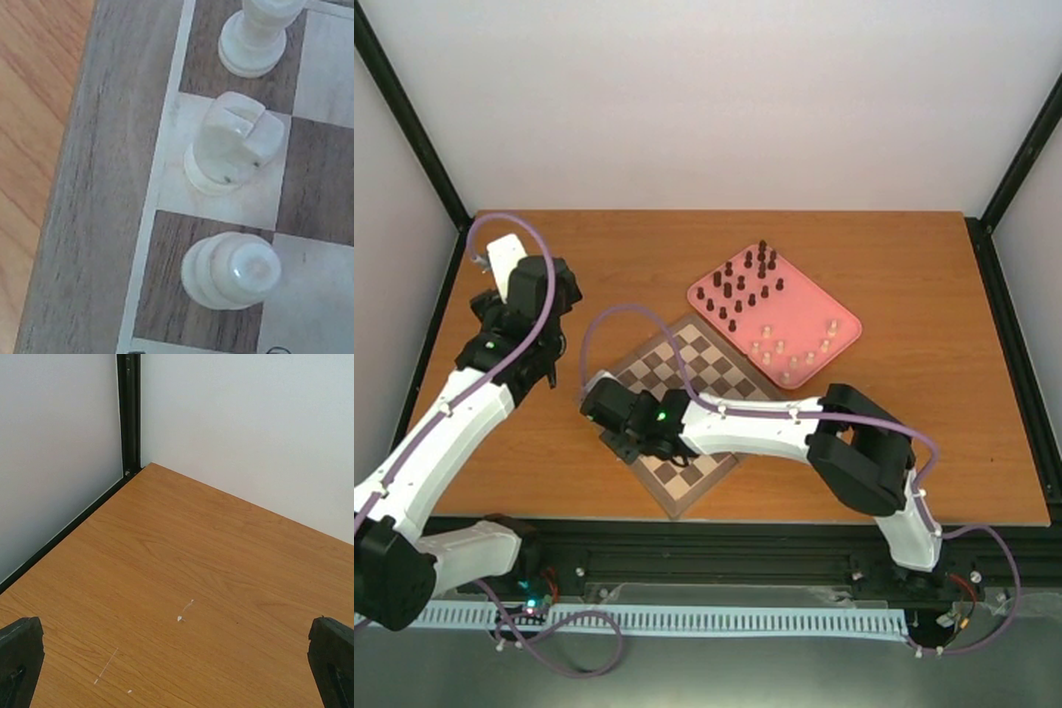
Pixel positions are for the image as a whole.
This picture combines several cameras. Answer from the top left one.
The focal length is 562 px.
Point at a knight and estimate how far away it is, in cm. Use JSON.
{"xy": [228, 143], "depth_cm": 10.6}
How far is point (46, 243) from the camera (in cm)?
13.1
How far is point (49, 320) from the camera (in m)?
0.128
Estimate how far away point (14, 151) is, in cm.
15.8
